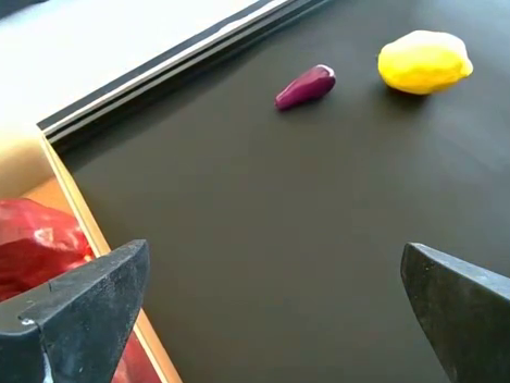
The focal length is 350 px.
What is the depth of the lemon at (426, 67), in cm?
29.0
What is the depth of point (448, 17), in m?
0.360
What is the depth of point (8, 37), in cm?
208.9
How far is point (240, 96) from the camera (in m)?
0.348
